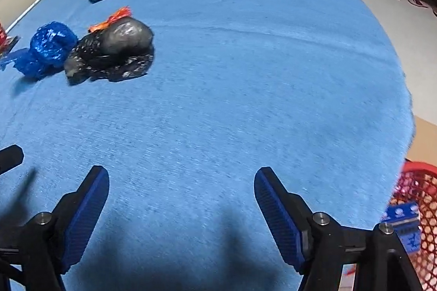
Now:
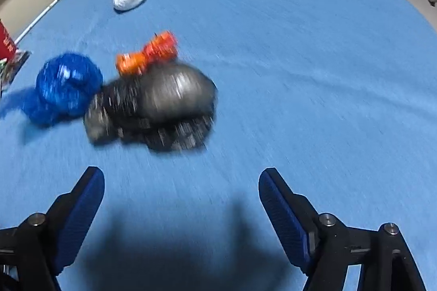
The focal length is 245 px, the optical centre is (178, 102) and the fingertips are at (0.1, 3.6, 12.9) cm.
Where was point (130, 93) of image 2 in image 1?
[96, 39]
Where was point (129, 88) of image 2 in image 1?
[95, 36]
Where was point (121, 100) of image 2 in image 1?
[90, 44]
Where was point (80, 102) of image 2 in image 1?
[62, 56]
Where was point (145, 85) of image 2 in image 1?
[106, 32]
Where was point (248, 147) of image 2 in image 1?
[176, 71]
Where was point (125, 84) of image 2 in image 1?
[93, 35]
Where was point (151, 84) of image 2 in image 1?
[109, 30]
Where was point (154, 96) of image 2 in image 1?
[111, 36]
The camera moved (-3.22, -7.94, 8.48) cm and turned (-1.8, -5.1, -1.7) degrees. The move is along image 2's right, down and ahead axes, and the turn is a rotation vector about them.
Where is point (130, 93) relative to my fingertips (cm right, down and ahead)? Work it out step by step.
Same point in image 1: (96, 39)
Lens distortion: too large to triangulate
Depth ≈ 19.1 cm
Right of the camera = (x − centre x) × depth ÷ focal length = (130 − 178) × 19.1 ÷ 245 = -3.7 cm
Down from the camera = (y − centre y) × depth ÷ focal length = (93 − 102) × 19.1 ÷ 245 = -0.7 cm
Offset = (right, down, depth) − fingertips = (-3.7, -0.7, 19.1) − (0.1, 3.6, 12.9) = (-3.8, -4.3, 6.2) cm
Is that point where the fingertips would close? no
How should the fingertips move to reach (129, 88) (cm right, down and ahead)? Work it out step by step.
Same point in image 1: (95, 36)
Lens distortion: too large to triangulate
Depth ≈ 19.5 cm
Right of the camera = (x − centre x) × depth ÷ focal length = (129 − 178) × 19.5 ÷ 245 = -3.9 cm
Down from the camera = (y − centre y) × depth ÷ focal length = (88 − 102) × 19.5 ÷ 245 = -1.1 cm
Offset = (right, down, depth) − fingertips = (-3.9, -1.1, 19.5) − (0.1, 3.6, 12.9) = (-4.0, -4.7, 6.6) cm
Is that point where the fingertips would close? no
